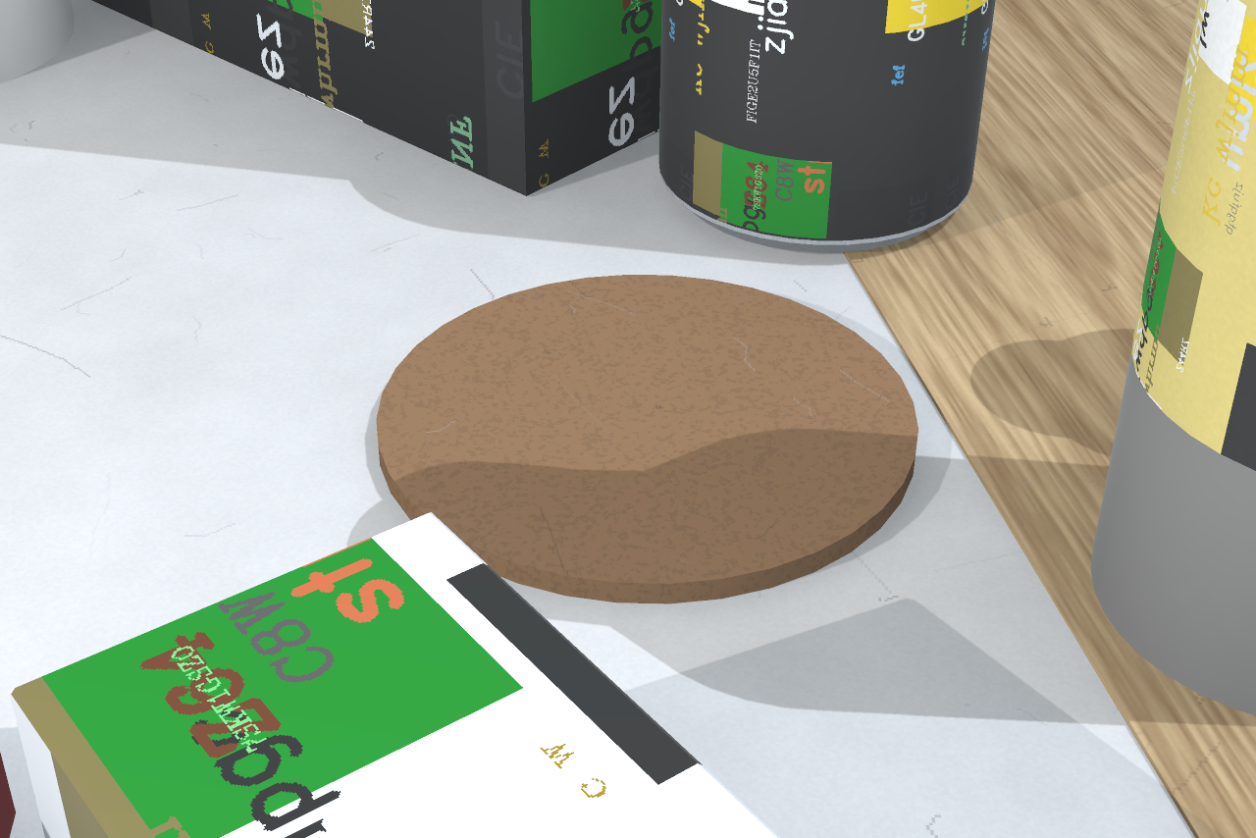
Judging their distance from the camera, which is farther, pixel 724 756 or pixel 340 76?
pixel 340 76

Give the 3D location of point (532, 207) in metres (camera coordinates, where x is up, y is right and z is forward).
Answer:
(0.044, -0.020, 0.388)

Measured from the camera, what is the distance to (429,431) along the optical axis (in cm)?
31.4

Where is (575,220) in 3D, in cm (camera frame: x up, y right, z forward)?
(4.1, -1.1, 38.3)

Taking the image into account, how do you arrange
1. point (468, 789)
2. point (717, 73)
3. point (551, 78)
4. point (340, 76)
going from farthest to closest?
point (340, 76) > point (551, 78) > point (717, 73) > point (468, 789)

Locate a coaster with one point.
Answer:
[649, 438]

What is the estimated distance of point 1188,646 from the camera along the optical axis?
264mm

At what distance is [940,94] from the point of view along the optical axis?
35.4 centimetres

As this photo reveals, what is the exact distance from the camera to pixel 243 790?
0.19 m

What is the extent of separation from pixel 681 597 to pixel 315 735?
9.3 cm

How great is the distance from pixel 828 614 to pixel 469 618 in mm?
82

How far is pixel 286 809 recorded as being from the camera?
191 millimetres

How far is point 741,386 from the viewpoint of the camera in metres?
0.33

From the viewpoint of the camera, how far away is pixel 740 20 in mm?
345

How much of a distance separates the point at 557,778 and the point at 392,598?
36 mm

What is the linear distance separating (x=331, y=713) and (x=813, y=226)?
7.41 inches

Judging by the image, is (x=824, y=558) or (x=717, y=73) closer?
(x=824, y=558)

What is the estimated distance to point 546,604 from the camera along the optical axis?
28.3 centimetres
